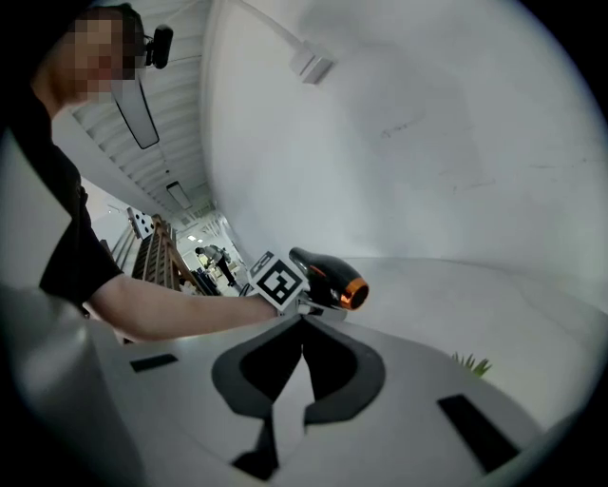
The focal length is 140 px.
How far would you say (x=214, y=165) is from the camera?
1.454 meters

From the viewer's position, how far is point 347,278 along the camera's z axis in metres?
0.217

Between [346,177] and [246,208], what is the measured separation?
3.669 feet

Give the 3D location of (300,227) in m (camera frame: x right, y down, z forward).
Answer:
(-0.025, -0.071, 0.705)

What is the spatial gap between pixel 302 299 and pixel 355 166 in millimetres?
335

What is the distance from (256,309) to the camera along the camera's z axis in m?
0.214

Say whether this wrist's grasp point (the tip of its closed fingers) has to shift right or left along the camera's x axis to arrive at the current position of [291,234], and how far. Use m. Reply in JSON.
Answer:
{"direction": "left", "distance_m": 0.077}

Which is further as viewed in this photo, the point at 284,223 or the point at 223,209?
the point at 223,209

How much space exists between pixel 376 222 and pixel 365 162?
0.529ft

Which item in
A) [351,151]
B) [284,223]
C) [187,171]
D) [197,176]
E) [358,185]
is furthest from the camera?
[197,176]

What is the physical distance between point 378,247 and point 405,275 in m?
0.122

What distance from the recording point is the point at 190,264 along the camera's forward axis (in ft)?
15.510

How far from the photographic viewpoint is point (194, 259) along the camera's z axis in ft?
15.882

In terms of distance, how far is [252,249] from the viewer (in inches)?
81.94

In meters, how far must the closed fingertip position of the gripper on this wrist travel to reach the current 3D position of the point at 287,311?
0.129

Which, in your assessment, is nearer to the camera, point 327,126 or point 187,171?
point 327,126

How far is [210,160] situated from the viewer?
1.502m

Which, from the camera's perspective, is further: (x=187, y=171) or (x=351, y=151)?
(x=187, y=171)

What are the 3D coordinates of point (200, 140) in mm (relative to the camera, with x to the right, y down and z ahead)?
(-1428, -1389, 1449)

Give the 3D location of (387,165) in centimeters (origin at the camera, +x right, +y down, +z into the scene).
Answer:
(18.2, -17.1, 27.4)

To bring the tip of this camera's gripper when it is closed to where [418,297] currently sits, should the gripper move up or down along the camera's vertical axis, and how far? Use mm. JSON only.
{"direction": "down", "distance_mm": 60}

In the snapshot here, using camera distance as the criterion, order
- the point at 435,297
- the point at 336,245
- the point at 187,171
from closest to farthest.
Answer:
the point at 435,297 < the point at 336,245 < the point at 187,171

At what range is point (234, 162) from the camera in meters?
0.934

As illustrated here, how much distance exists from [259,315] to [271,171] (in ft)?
2.062

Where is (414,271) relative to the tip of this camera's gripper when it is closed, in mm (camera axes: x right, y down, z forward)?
(273, 19, 191)

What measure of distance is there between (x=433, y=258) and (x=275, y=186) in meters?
0.684

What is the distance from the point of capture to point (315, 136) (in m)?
0.364
